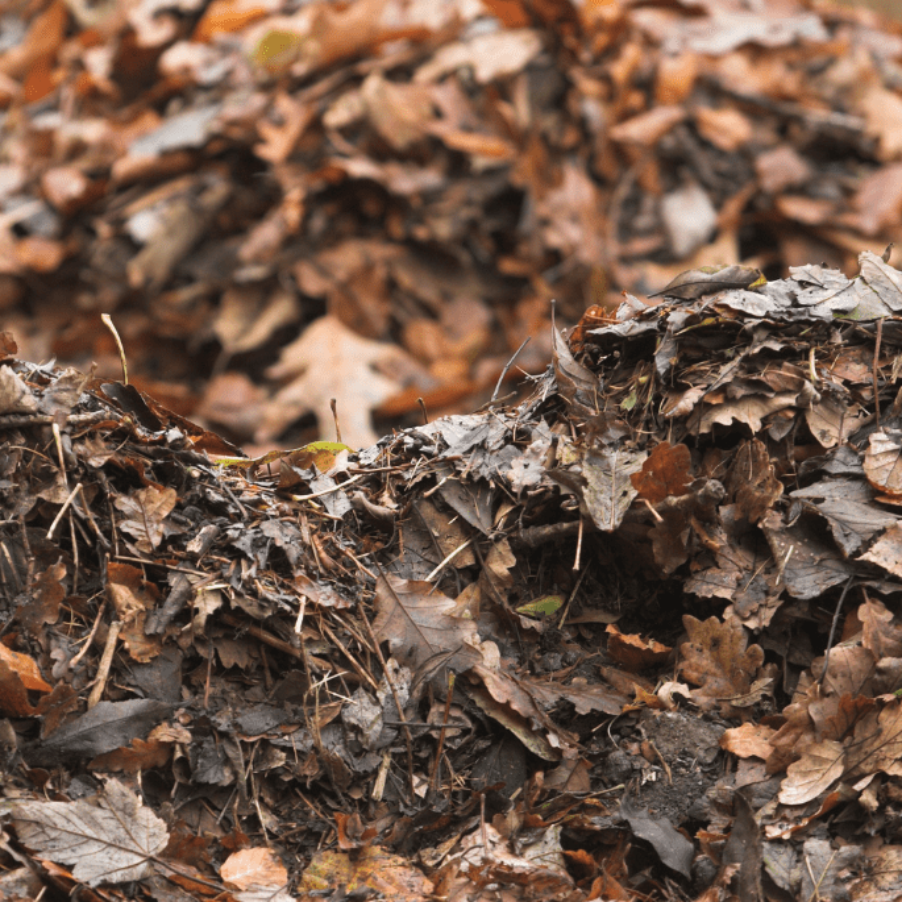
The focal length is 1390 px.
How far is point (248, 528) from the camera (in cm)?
81.3
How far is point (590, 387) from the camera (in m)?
0.856
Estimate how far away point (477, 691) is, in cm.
78.6
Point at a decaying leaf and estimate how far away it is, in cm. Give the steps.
Position in the image: (94, 834)
Endpoints: (12, 823), (166, 843)
Apparent size = sqrt((166 - 12)^2 + (843 - 823)^2) = 155 px
True size ≈ 7.9 cm
Depth = focal length * true size / apparent size = 1390 * 7.9 / 155 = 70.8 cm
